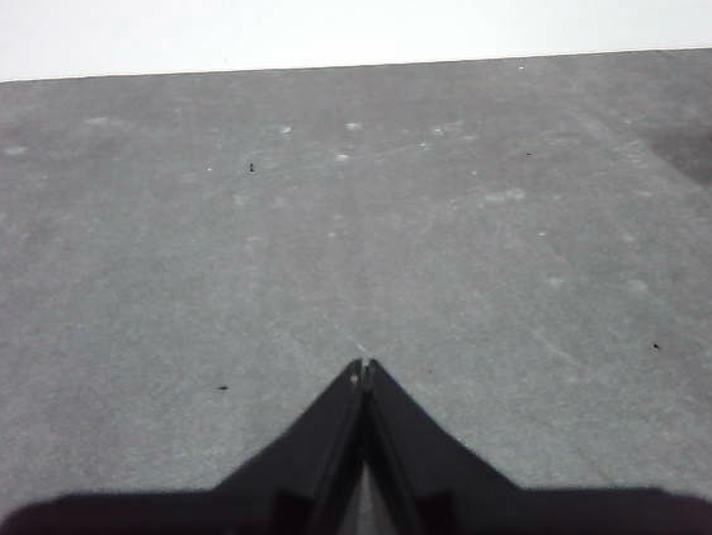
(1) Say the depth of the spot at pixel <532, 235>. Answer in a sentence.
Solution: The photo places the spot at pixel <532, 235> at a depth of 379 millimeters.
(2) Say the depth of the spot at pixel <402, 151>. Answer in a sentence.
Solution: The photo places the spot at pixel <402, 151> at a depth of 498 millimeters.
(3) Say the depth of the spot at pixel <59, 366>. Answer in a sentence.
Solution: The photo places the spot at pixel <59, 366> at a depth of 289 millimeters.
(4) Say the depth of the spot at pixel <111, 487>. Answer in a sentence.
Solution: The photo places the spot at pixel <111, 487> at a depth of 232 millimeters.
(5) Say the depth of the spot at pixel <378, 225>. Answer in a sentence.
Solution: The photo places the spot at pixel <378, 225> at a depth of 395 millimeters.
